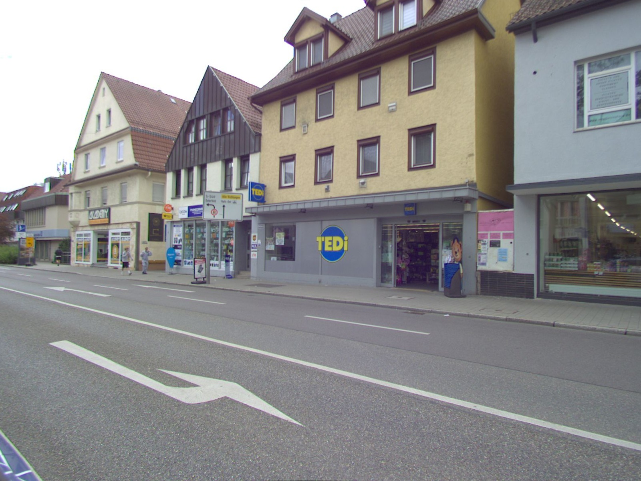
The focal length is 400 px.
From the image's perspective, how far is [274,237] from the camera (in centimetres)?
1943

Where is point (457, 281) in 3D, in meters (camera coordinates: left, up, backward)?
(-4.20, -1.24, -12.42)

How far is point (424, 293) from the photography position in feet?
44.5

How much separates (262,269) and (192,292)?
4.68 meters

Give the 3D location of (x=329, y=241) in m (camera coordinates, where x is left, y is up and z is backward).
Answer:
(-0.38, -0.04, -16.71)

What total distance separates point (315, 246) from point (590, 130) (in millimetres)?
10226

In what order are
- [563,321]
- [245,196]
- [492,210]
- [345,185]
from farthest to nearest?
1. [245,196]
2. [345,185]
3. [492,210]
4. [563,321]

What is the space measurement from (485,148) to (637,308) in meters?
6.29

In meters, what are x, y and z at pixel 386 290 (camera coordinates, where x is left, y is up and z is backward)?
(-2.33, -1.73, -14.29)

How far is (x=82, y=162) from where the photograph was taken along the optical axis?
34423 mm

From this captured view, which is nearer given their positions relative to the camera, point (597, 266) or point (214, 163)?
point (597, 266)

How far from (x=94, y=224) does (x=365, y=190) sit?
84.8 ft

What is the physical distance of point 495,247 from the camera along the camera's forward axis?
1260cm

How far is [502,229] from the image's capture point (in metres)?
12.5

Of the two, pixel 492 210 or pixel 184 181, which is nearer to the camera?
pixel 492 210

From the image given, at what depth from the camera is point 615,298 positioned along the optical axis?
10.8m

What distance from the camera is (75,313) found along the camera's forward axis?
896 cm

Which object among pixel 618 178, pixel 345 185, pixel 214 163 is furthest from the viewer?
pixel 214 163

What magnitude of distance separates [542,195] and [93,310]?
41.2ft

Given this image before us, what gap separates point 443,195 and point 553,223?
3.98 meters

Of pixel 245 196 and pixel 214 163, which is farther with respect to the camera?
pixel 214 163

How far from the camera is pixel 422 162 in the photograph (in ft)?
47.3

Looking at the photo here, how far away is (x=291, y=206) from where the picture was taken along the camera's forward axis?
1704 centimetres
